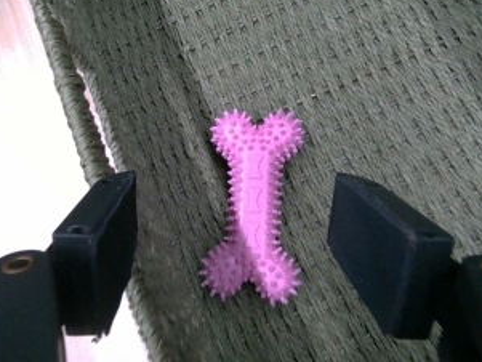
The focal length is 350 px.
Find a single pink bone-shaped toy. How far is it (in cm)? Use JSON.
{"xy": [253, 210], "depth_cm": 20.4}
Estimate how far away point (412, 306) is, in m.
0.071
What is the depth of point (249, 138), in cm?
21.3
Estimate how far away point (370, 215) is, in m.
0.082
